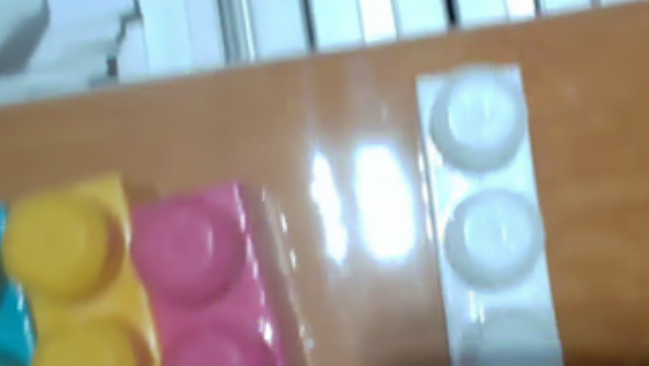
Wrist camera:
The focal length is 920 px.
1. How far away does the surface at (625, 236) sit from the point where this was shot? No need to be exact. Say it as you would aloud.
Two hundred seventy-seven millimetres
2. Tell me the distance between the camera and the surface at (611, 39). No need to be exact. Say it as you would aloud.
Two hundred eighty-five millimetres
3. If I'm looking through this camera, how far away is the surface at (60, 137)? No need to be exact. Say it as you would aloud.
Two hundred ninety-five millimetres
4. In this picture, how far from the camera is the surface at (328, 143)? No need to be exact. Say it as you would aloud.
Two hundred eighty-eight millimetres
5. How far away does the surface at (220, 35) sit from the point where this was shot? No need to be exact. Say it as you would aloud.
Two hundred ninety-eight millimetres
6. How far are the surface at (328, 143) and the surface at (220, 35) from each other? No need to be exact. Say it as you would aloud.
Fifty millimetres
